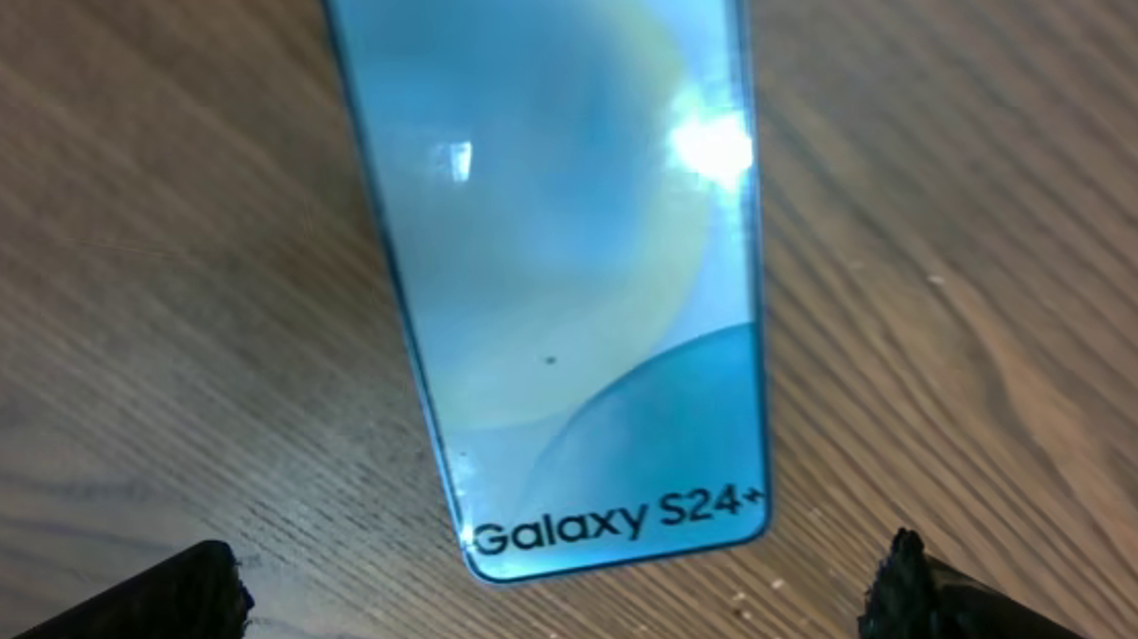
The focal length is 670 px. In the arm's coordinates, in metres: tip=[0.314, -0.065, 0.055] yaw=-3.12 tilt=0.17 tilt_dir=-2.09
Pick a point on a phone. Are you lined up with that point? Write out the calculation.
Phone: at (551, 107)
Spot straight below the gripper: (543, 421)
Error right in the picture ~ 0.001 m
Error up in the picture ~ 0.065 m
Picture right, in the arm's axes = (cos(yaw), sin(yaw)) = (cos(-3.12), sin(-3.12)) = (-1.000, -0.022)
Picture up, in the arm's axes = (-sin(yaw), cos(yaw)) = (0.022, -1.000)
Move = error right * picture right + error up * picture up = 0.001 * (-1.000, -0.022) + 0.065 * (0.022, -1.000) = (0.000, -0.065) m
New position = tip + move = (0.314, -0.065) + (0.000, -0.065) = (0.314, -0.130) m
Distance to move = sqrt(0.000**2 + (-0.065)**2) = 0.065 m
Lined up (within 0.02 m)? 0.065 >= 0.02, so no
